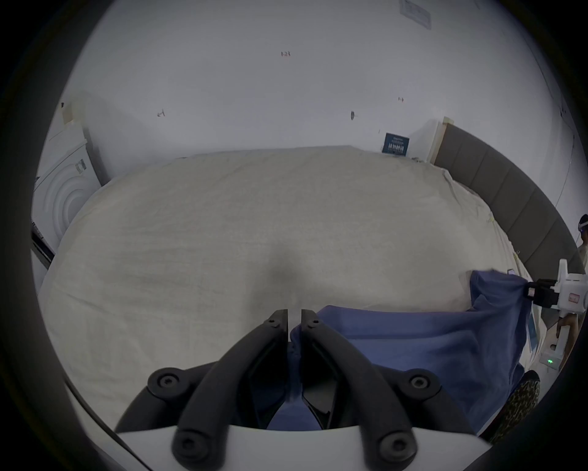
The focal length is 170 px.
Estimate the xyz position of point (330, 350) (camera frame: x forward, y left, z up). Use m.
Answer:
(0.064, -0.016, -0.050)

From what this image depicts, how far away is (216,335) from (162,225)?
1.034 ft

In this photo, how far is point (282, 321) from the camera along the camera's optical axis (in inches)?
3.64

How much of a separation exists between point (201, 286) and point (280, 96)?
0.82m

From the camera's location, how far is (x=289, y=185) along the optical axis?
1.587ft

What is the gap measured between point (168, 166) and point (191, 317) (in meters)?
0.74

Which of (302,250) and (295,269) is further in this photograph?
(302,250)

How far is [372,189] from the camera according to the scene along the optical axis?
49.4 cm

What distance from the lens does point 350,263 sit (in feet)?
1.00

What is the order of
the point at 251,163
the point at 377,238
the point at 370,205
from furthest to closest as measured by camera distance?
the point at 251,163, the point at 370,205, the point at 377,238

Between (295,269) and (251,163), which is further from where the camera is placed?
(251,163)

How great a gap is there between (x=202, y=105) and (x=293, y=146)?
51.3cm

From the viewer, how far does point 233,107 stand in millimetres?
638

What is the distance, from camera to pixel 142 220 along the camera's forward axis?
366 mm

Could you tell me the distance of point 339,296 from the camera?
264 mm

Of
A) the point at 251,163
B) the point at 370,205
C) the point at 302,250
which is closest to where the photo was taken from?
the point at 302,250

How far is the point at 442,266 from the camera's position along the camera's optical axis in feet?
0.98

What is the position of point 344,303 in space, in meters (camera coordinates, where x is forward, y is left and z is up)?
(0.256, -0.079, -0.107)

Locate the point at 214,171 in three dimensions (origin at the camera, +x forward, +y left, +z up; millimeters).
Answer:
(556, 290, 232)

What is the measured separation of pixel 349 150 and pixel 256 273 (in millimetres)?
755

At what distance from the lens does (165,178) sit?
534mm

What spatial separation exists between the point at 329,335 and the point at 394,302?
0.803 feet

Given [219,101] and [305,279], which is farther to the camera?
[219,101]
